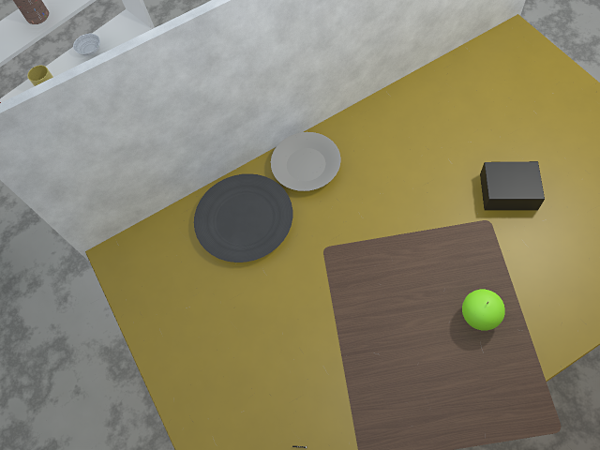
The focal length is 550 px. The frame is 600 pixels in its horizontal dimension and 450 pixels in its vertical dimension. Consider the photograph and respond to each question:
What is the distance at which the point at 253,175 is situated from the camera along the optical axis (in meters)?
1.29

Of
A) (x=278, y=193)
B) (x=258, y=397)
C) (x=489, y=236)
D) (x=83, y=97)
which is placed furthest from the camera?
(x=278, y=193)

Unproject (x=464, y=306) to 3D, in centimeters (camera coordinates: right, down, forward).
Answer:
(31.7, 15.6, 106.5)

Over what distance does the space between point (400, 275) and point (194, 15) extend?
641 mm

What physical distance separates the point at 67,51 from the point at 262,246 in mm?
1699

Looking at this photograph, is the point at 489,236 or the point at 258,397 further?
the point at 489,236

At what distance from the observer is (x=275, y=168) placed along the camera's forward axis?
1288mm

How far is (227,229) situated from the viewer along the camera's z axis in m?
1.24

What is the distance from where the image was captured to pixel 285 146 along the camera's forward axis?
1.32 m

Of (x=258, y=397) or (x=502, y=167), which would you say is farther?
(x=502, y=167)

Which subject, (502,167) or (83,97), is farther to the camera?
(502,167)

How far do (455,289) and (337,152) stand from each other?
1.349 feet

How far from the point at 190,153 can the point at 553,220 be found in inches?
31.09

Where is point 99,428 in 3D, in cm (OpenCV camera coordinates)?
(-60.3, 61.4, 166.6)

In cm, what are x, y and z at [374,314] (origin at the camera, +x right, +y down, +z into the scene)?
(15.1, 18.2, 112.3)

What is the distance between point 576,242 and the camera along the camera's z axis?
45.46 inches

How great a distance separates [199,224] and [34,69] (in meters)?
1.46

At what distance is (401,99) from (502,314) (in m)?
0.59

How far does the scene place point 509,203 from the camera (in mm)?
1175

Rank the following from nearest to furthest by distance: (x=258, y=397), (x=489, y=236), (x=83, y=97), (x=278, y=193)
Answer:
(x=83, y=97) < (x=258, y=397) < (x=489, y=236) < (x=278, y=193)

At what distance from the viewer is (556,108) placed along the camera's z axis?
1.31 metres

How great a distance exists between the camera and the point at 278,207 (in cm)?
124.7

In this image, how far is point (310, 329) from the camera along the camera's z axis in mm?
1123
